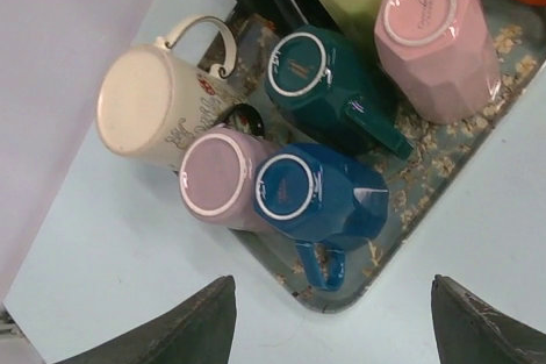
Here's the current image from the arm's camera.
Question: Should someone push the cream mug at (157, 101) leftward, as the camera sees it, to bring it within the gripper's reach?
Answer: no

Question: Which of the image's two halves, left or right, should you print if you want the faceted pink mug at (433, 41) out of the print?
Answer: left

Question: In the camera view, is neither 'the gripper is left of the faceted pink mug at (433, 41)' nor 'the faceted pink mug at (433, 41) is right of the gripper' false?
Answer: yes

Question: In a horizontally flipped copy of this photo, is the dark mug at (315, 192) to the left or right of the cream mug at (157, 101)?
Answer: left

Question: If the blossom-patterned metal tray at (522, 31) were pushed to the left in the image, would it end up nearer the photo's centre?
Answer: yes

